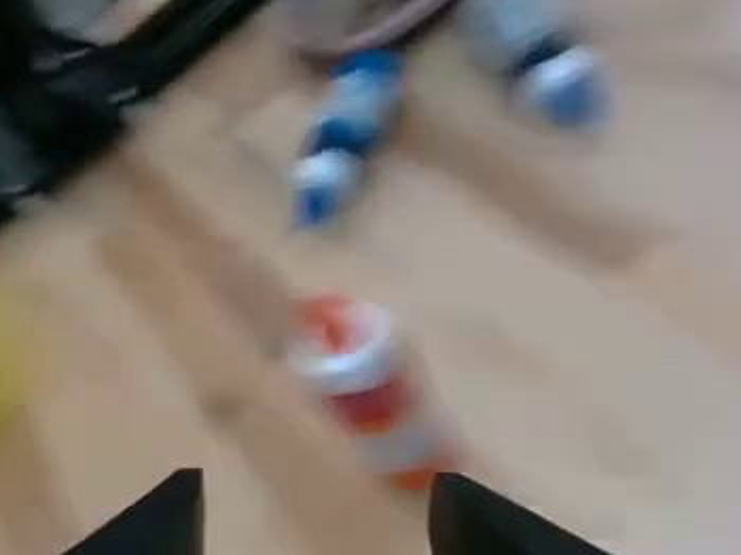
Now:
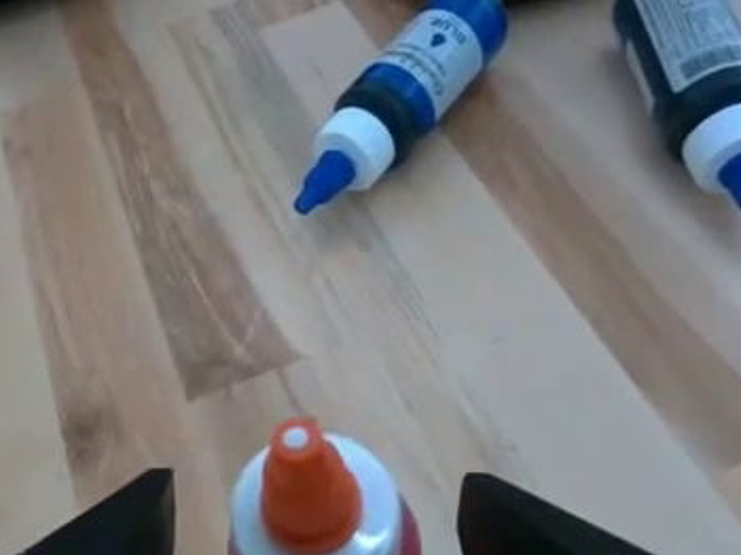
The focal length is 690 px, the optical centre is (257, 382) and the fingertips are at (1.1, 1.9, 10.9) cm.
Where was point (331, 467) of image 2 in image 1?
[354, 324]
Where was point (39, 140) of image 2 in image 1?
[118, 255]
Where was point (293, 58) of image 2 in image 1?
[266, 137]
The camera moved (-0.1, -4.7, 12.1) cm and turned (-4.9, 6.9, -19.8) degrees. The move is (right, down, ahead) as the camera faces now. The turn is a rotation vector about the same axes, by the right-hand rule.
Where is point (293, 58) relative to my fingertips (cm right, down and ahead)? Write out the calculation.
In image 1: (266, 137)
Lens distortion: small
Without the rotation = (266, 137) rotated by (4.9, -6.9, 19.8) degrees = (279, 74)
Disparity in y = 74 - 58 = 16 px
Pixels from centre = 74 - 382 = -308 px
Depth = (focal length * move down - pixels from centre * move ahead) / disparity = (690 * (-4.7) - (-308) * 12.1) / 16 = (-3243 - (-3726.8)) / 16 = 483.8 / 16 = 30.2 cm
Right of the camera = (x - centre x) * depth / focal length = (293 - 257) * 30.2 / 690 = 1.6 cm
Down from the camera = (y - centre y) * depth / focal length = (58 - 382) * 30.2 / 690 = -14.2 cm
Offset = (right, down, depth) - fingertips = (1.6, -14.2, 30.2) - (1.1, 1.9, 10.9) = (0.5, -16.1, 19.3) cm
Is that point where the fingertips would close? no
